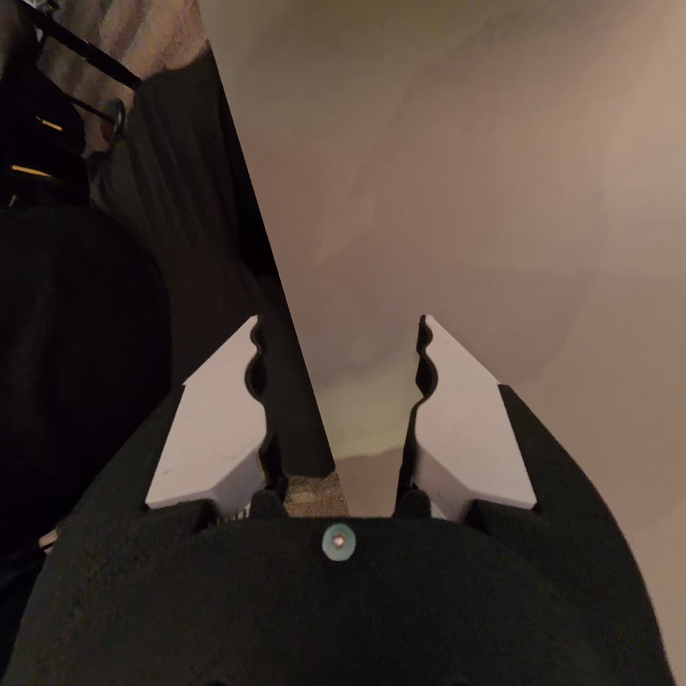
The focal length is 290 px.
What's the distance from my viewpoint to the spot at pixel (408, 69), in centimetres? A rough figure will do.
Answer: About 19 cm from the camera.
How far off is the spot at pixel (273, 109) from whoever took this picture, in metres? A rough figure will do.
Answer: I'd estimate 0.25 m.
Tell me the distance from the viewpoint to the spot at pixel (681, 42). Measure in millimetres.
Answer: 128 mm, roughly.
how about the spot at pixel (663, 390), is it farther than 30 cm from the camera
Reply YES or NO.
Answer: NO
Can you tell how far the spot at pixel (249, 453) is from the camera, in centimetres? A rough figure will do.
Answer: It's 7 cm away.
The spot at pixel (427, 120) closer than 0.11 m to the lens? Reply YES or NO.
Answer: NO
